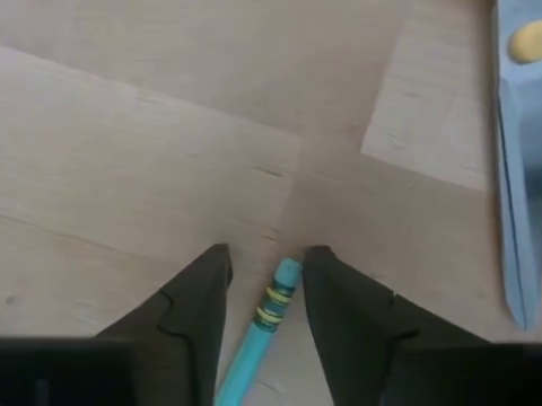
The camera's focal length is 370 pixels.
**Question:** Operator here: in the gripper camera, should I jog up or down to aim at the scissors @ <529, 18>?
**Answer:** It's up.

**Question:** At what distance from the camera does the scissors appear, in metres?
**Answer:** It's 0.084 m away.

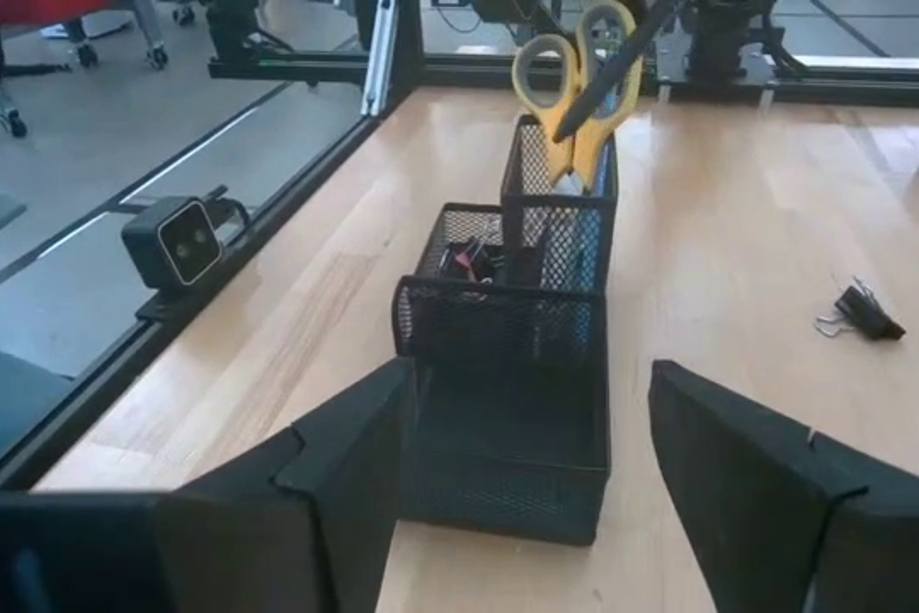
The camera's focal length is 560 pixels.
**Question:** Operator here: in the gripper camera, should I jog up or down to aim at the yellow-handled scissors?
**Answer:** It's up.

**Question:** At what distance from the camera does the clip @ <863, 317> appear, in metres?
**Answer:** It's 0.309 m away.

